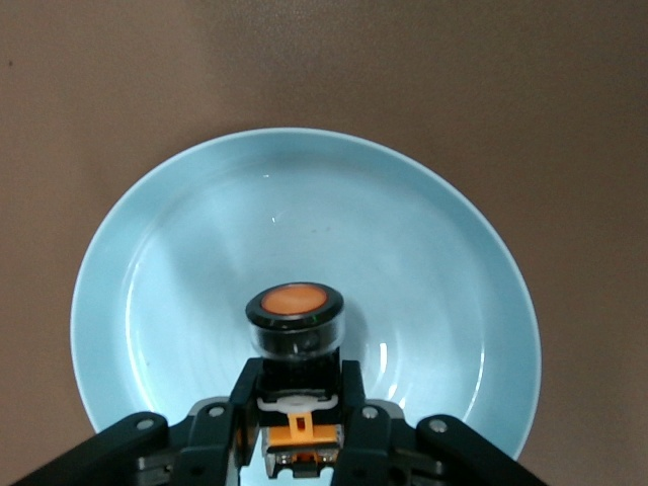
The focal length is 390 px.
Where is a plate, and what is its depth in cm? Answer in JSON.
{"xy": [257, 210], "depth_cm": 15.6}
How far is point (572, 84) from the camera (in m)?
0.14
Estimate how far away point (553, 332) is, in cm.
15.7
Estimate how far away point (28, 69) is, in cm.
16.1
